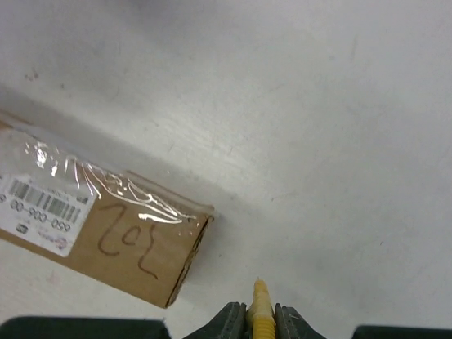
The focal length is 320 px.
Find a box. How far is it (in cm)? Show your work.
Location: (111, 226)
Opposite edges: (62, 264), (105, 169)
Span in pixels = √((105 − 62)² + (264 − 169)²) = 104 px
True span ≈ 7.1 cm
Depth = focal length × true span ÷ span in pixels = 320 × 7.1 ÷ 104 = 21.8 cm
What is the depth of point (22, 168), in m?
0.209
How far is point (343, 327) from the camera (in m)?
0.306
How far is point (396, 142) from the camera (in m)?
0.299
